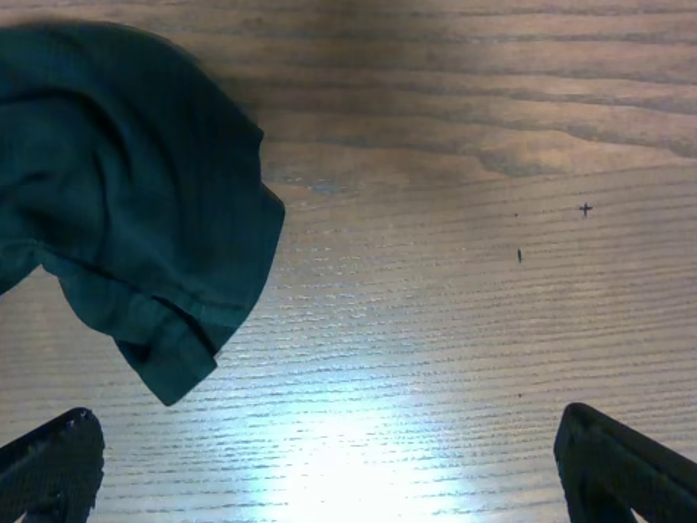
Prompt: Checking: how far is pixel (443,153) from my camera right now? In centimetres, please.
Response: 22.1 cm

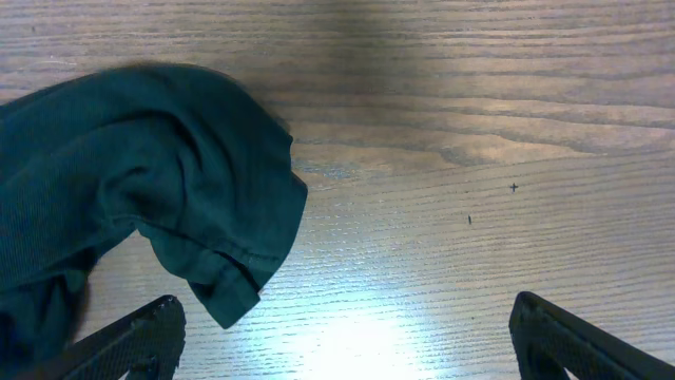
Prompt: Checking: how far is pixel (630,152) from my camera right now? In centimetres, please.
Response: 24.0 cm

